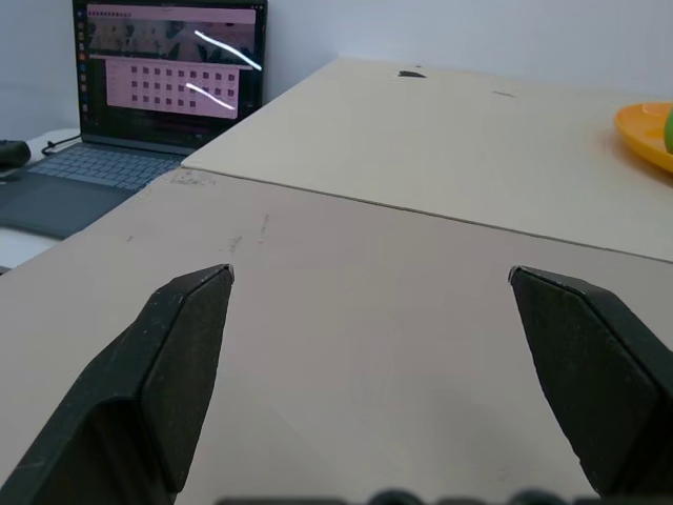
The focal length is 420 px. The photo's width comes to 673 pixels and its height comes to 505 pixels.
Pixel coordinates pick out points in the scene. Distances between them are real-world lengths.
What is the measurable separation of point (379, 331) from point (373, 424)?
0.044 metres

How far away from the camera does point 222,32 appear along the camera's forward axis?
0.610 metres

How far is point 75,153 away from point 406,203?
25.24 inches

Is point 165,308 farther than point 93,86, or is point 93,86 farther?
point 93,86

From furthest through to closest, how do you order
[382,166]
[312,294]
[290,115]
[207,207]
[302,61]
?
[302,61], [290,115], [382,166], [207,207], [312,294]

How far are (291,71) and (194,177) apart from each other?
423 millimetres

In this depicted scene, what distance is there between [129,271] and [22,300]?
0.147ft

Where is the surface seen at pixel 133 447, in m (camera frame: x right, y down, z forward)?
(-0.031, 0.029, 0.062)

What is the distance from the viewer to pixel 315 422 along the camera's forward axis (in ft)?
0.458

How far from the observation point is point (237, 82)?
0.630m

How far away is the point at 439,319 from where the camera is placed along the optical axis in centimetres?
18.5

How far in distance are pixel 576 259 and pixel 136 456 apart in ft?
0.770

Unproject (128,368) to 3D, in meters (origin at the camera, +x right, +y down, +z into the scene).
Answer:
(-0.031, 0.017, 0.061)

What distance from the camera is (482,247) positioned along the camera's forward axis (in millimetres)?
234

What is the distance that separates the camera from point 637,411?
62 millimetres

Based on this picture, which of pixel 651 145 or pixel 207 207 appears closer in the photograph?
pixel 207 207

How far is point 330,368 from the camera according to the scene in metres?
0.159

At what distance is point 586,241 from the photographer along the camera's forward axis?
243 mm

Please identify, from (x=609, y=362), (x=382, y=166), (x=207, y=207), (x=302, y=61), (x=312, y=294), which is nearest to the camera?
(x=609, y=362)

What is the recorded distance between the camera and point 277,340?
170mm

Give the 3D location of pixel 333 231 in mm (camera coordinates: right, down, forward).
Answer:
(-2, -13, 241)

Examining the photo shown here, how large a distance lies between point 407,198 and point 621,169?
191 millimetres

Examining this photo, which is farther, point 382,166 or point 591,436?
point 382,166
